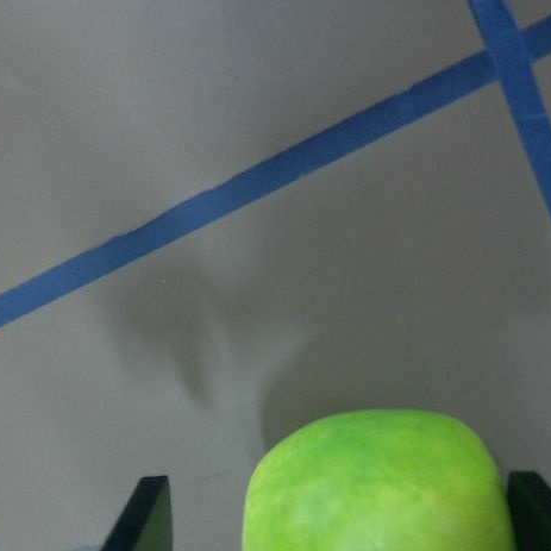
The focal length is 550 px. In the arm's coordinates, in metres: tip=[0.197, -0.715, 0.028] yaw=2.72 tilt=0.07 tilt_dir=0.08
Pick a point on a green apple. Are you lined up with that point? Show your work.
Green apple: at (367, 490)
Where the gripper would land: (335, 485)
Error right in the picture ~ 0.007 m
Error up in the picture ~ 0.011 m
Picture right, in the arm's axes = (cos(yaw), sin(yaw)) = (cos(2.72), sin(2.72)) = (-0.912, 0.409)
Picture up, in the arm's axes = (-sin(yaw), cos(yaw)) = (-0.409, -0.912)
Move = error right * picture right + error up * picture up = 0.007 * (-0.912, 0.409) + 0.011 * (-0.409, -0.912) = (-0.011, -0.007) m
New position = tip + move = (0.197, -0.715) + (-0.011, -0.007) = (0.186, -0.722) m
Distance to move = sqrt((-0.011)**2 + (-0.007)**2) = 0.013 m
Lined up (within 0.02 m)? 0.013 < 0.02, so yes
